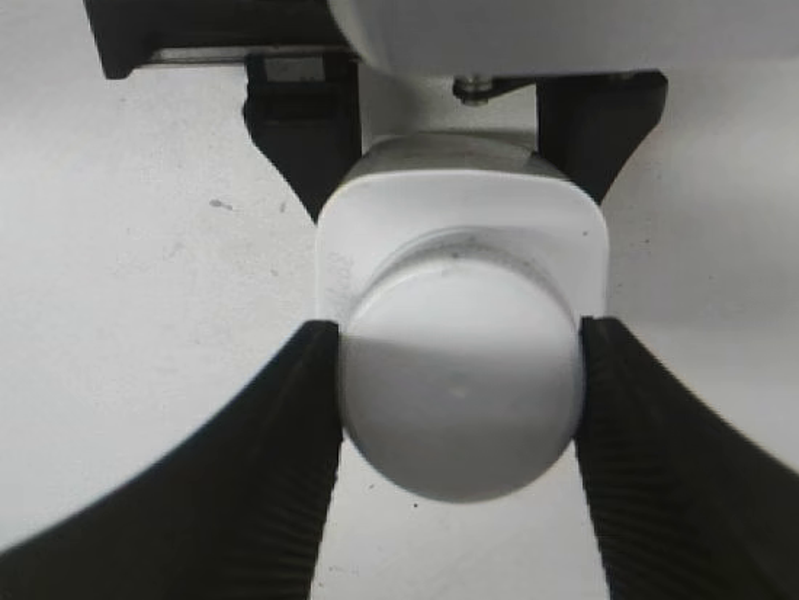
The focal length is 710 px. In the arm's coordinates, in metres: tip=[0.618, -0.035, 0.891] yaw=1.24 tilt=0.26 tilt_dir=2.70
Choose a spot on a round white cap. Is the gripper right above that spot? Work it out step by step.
Round white cap: pixel (461, 379)
Spot straight below the gripper: (461, 373)
Gap right in the image ≈ -0.001 m
Gap up in the image ≈ 0.005 m
Image right, in the arm's axes = (cos(yaw), sin(yaw)) = (cos(1.24), sin(1.24)) = (0.325, 0.946)
Image up, in the arm's axes = (-sin(yaw), cos(yaw)) = (-0.946, 0.325)
Move = gap right × image right + gap up × image up = -0.001 × (0.325, 0.946) + 0.005 × (-0.946, 0.325) = (-0.005, 0.001) m
Target = tip + move = (0.618, -0.035) + (-0.005, 0.001) = (0.613, -0.034) m
Length of the move = √((-0.005)² + 0.001²) = 0.005 m
Lined up (within 0.02 m)? 0.005 < 0.02, so yes
